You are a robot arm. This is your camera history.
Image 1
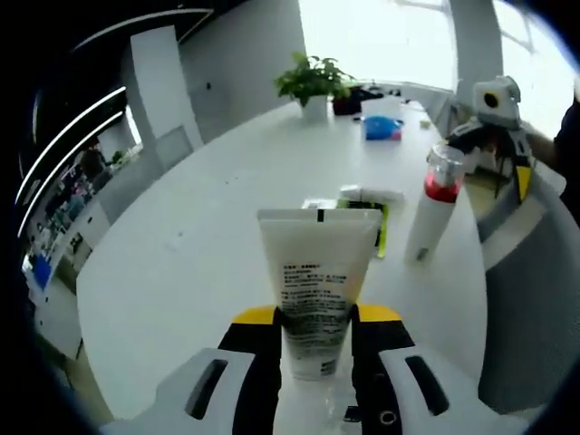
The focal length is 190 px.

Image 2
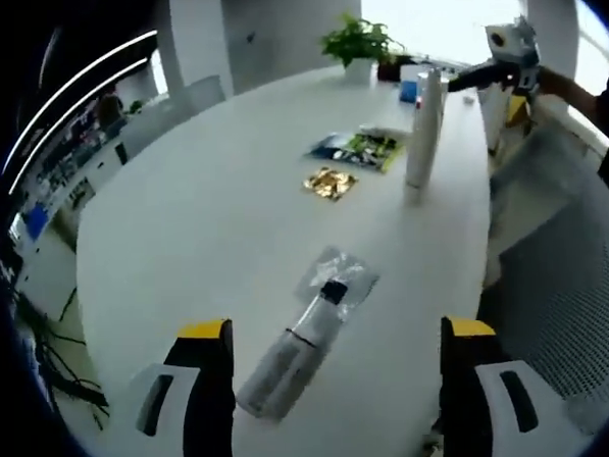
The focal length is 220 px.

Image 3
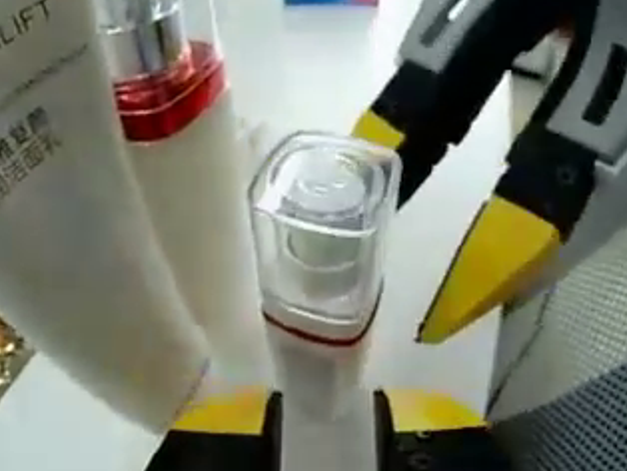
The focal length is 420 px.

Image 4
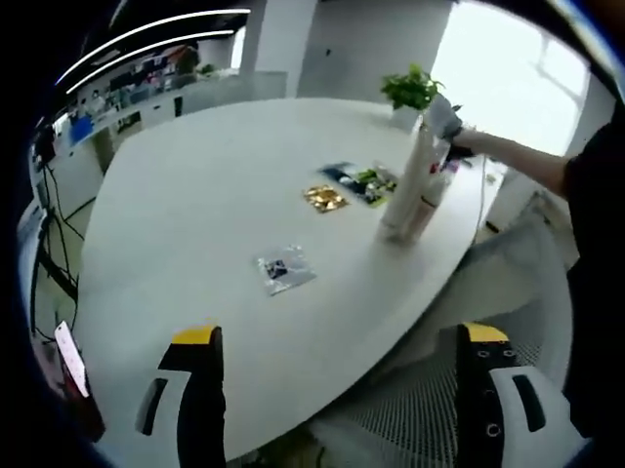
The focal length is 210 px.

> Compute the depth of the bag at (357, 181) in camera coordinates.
about 421 mm
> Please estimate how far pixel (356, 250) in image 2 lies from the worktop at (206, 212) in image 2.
about 239 mm
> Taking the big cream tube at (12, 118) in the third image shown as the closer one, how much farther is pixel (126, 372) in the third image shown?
about 46 mm
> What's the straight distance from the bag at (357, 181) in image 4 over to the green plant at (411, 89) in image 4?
about 806 mm
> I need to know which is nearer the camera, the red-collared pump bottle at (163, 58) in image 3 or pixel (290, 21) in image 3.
the red-collared pump bottle at (163, 58) in image 3
